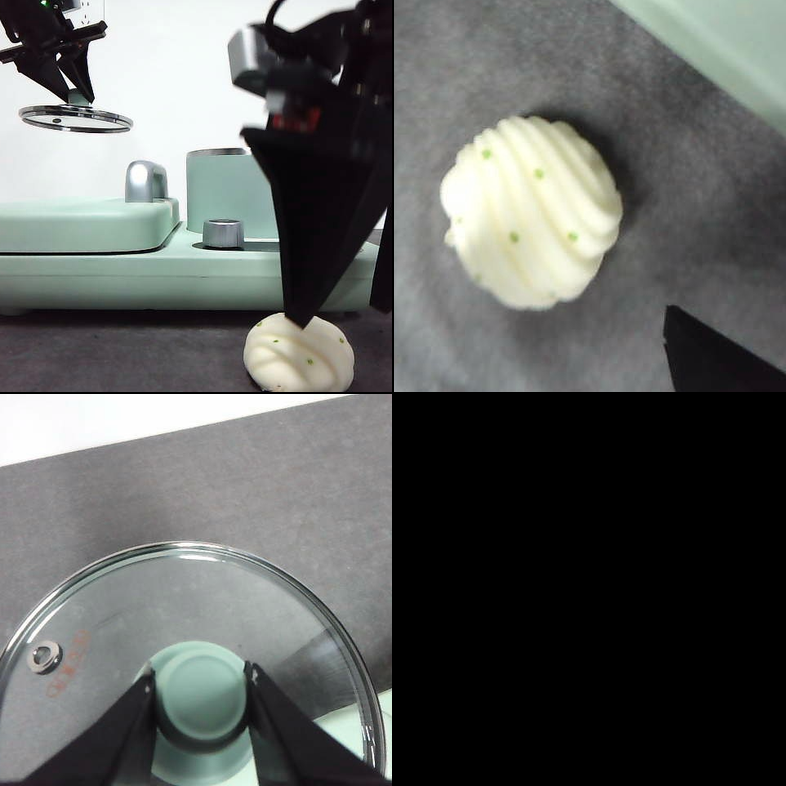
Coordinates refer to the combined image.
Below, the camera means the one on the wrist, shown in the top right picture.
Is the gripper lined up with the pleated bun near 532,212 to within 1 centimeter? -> no
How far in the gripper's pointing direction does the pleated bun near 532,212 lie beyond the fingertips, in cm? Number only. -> 2
